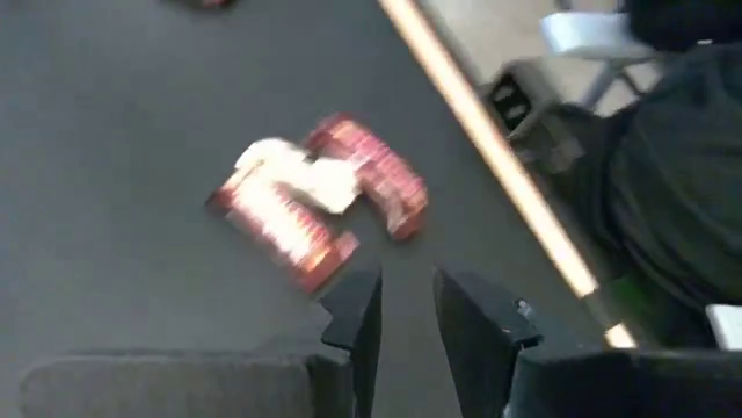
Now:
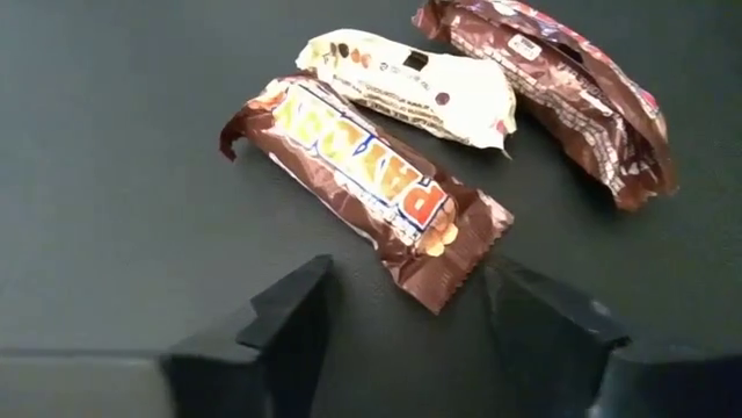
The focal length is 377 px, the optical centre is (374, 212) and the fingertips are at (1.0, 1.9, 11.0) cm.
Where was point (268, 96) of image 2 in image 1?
[232, 185]
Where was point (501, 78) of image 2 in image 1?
[348, 174]
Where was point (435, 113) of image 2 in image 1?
[315, 192]
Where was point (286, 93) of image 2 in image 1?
[242, 183]
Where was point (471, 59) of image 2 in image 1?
[337, 160]
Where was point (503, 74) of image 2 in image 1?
[349, 172]
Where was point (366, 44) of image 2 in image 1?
[282, 153]
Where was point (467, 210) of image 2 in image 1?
[337, 239]
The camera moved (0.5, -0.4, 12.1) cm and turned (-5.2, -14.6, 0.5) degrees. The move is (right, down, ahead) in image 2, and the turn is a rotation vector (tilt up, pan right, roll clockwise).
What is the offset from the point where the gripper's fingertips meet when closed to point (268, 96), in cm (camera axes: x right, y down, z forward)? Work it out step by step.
In image 1: (232, 185)
Lens distortion: small
With the camera's turn undone = (232, 185) rotated by (5.2, 14.6, -0.5) degrees = (333, 154)
Parallax in x = 333 − 268 = 65 px
Pixels from centre = 333 − 374 = -41 px
Depth = (focal length × move right − pixels from centre × move ahead) / parallax = (377 × 0.5 − (-41) × 12.1) / 65 = (188.5 − (-496.1)) / 65 = 684.6 / 65 = 10.5 cm
Right of the camera = (x − centre x) × depth / focal length = (268 − 374) × 10.5 / 377 = -3.0 cm
Down from the camera = (y − centre y) × depth / focal length = (96 − 212) × 10.5 / 377 = -3.2 cm
From the fingertips = (right, down, depth) − fingertips = (-3.0, -3.2, 10.5) − (1.0, 1.9, 11.0) = (-4.0, -5.1, -0.5) cm
Between the fingers? no
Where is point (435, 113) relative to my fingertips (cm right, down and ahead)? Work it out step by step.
In image 1: (315, 192)
Lens distortion: small
With the camera's turn undone = (315, 192) rotated by (5.2, 14.6, -0.5) degrees = (411, 158)
Parallax in y = 158 − 113 = 45 px
Pixels from centre = 158 − 212 = -54 px
Depth = (focal length × move down − pixels from centre × move ahead) / parallax = (377 × (-0.4) − (-54) × 12.1) / 45 = (-150.8 − (-653.4)) / 45 = 502.6 / 45 = 11.2 cm
Right of the camera = (x − centre x) × depth / focal length = (435 − 374) × 11.2 / 377 = 1.8 cm
Down from the camera = (y − centre y) × depth / focal length = (113 − 212) × 11.2 / 377 = -2.9 cm
From the fingertips = (right, down, depth) − fingertips = (1.8, -2.9, 11.2) − (1.0, 1.9, 11.0) = (0.8, -4.8, 0.2) cm
Between the fingers? no
